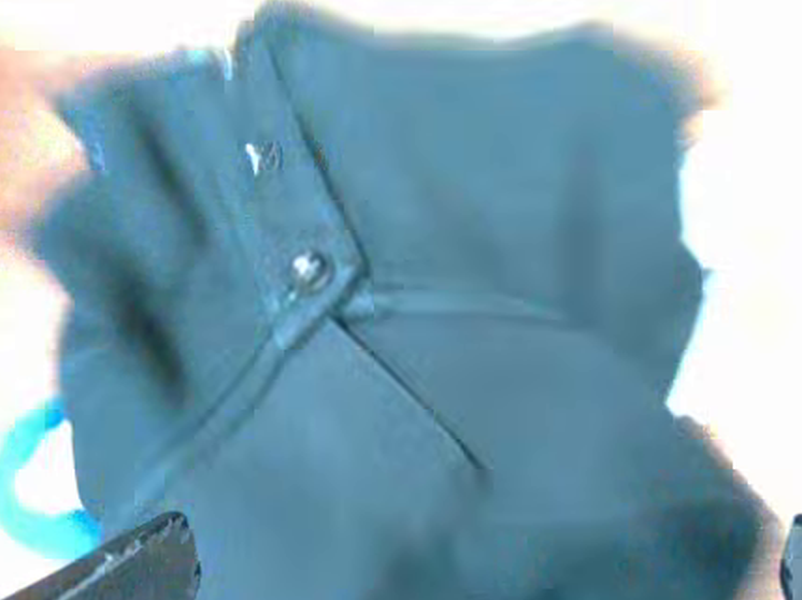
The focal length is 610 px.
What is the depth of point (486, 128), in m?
0.20
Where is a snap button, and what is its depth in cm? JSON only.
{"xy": [303, 271], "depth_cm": 16.7}
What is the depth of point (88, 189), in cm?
17.5
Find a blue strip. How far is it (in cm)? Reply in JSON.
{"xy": [4, 485], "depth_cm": 23.5}
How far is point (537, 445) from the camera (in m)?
0.15
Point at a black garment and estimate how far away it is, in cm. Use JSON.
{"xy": [402, 421], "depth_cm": 15.6}
